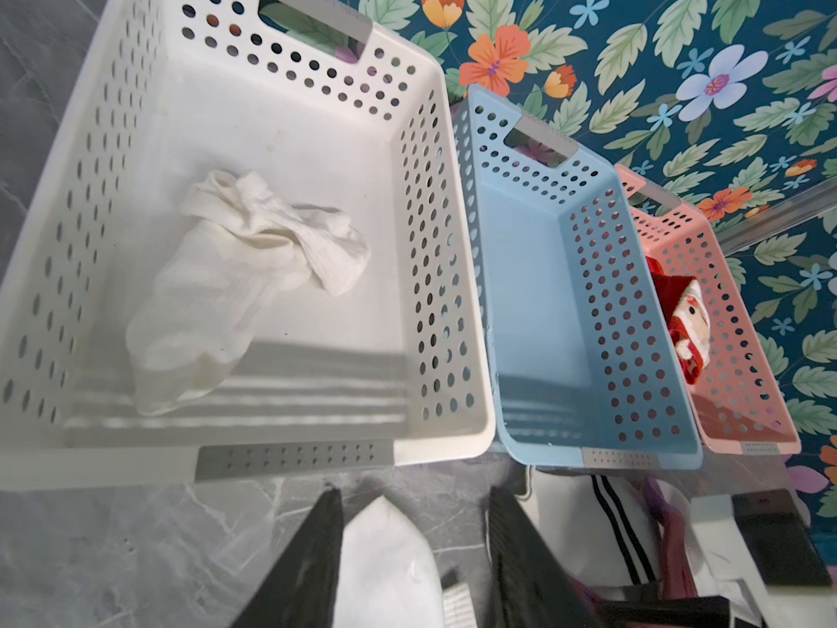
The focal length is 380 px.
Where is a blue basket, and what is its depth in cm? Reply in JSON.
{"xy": [591, 398], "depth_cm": 37.9}
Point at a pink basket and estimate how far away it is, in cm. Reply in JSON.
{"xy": [740, 408], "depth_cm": 45.1}
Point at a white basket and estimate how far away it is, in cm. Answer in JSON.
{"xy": [357, 384], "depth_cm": 26.1}
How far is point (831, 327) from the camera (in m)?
0.590
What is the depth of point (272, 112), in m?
0.307
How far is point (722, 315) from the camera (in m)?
0.481
